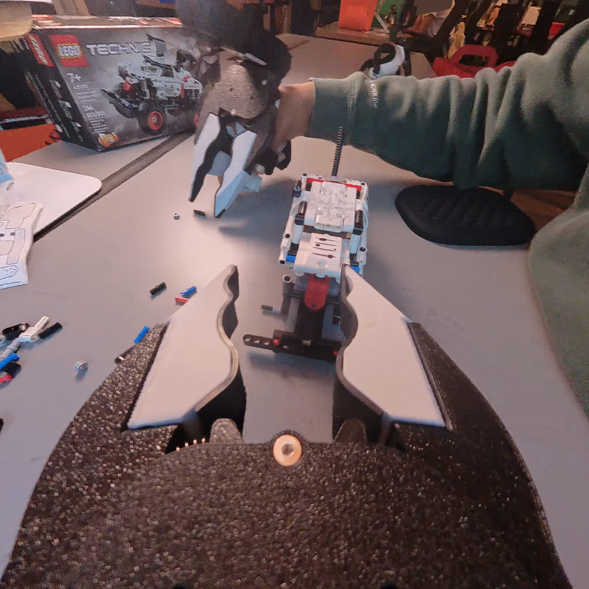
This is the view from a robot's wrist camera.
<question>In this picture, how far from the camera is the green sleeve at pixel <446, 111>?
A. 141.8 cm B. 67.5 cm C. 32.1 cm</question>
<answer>C.</answer>
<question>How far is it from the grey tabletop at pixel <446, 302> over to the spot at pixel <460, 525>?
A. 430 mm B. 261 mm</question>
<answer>B.</answer>
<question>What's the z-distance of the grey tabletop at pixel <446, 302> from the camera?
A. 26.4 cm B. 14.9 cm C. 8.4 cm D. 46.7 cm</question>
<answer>A.</answer>
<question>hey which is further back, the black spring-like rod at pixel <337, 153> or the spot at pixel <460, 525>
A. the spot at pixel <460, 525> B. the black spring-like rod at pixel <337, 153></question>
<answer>B.</answer>
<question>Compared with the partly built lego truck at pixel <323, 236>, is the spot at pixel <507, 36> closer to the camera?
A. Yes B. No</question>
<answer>B.</answer>
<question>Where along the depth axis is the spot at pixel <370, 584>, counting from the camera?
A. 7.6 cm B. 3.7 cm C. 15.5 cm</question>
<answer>B.</answer>
